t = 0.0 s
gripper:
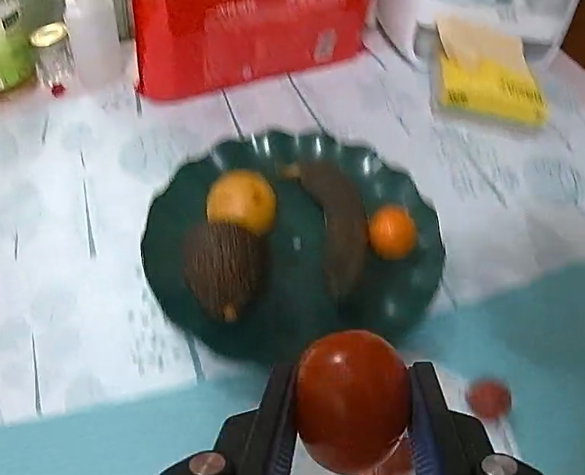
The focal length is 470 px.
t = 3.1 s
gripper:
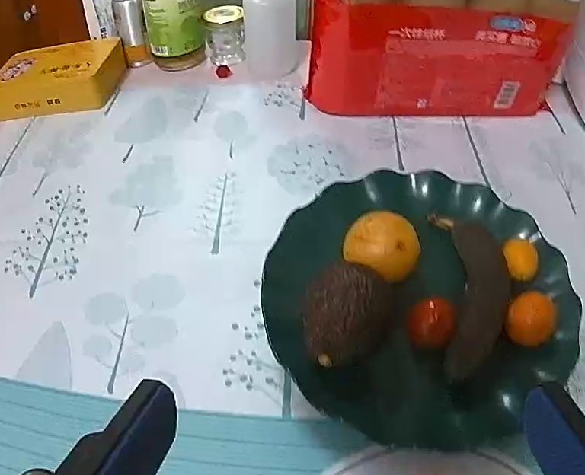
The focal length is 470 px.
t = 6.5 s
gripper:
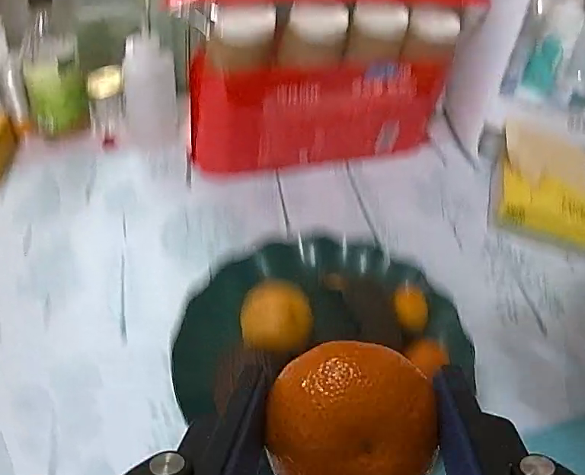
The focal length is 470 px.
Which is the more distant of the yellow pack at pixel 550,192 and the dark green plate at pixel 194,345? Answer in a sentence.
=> Comparing the yellow pack at pixel 550,192 with the dark green plate at pixel 194,345, the object at greater depth is the yellow pack.
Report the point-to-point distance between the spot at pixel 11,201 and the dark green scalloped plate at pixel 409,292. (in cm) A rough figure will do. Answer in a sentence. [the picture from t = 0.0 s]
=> From the spot at pixel 11,201 to the dark green scalloped plate at pixel 409,292 it is 39 centimeters.
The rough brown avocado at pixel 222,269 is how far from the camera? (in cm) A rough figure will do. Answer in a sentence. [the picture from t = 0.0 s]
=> In camera coordinates, the rough brown avocado at pixel 222,269 has a depth of 31 centimeters.
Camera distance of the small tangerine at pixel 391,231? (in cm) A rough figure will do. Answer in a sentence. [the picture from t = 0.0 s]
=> The small tangerine at pixel 391,231 has a depth from the camera of 36 centimeters.
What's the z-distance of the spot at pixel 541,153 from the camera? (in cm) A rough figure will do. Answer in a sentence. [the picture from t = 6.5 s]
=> The distance from the camera to the spot at pixel 541,153 is 46 centimeters.
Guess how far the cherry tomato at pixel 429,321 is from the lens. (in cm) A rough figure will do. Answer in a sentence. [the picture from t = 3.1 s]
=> The cherry tomato at pixel 429,321 is at a depth of 30 centimeters.
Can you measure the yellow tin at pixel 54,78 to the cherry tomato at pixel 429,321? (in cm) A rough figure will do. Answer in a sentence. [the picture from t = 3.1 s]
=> The real-world distance between the yellow tin at pixel 54,78 and the cherry tomato at pixel 429,321 is approximately 50 centimeters.
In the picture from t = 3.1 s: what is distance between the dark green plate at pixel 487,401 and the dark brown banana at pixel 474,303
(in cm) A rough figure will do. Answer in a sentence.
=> Taking depth into account, the dark green plate at pixel 487,401 and the dark brown banana at pixel 474,303 are 7 centimeters apart.
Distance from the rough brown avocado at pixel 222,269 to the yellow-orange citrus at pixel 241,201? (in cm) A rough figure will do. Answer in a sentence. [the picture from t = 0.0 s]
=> From the yellow-orange citrus at pixel 241,201 to the rough brown avocado at pixel 222,269 it is 6 centimeters.
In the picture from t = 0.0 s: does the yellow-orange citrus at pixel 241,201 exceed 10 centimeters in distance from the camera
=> yes
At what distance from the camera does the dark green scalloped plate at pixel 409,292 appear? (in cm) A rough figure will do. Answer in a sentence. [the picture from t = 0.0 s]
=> The dark green scalloped plate at pixel 409,292 has a depth from the camera of 35 centimeters.
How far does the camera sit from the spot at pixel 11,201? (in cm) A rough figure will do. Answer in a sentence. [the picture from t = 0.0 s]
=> The estimated depth of the spot at pixel 11,201 from the camera is 41 centimeters.
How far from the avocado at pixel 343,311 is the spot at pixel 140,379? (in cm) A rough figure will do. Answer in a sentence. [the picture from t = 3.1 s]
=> Measured point to point, the spot at pixel 140,379 and the avocado at pixel 343,311 are 15 centimeters apart.
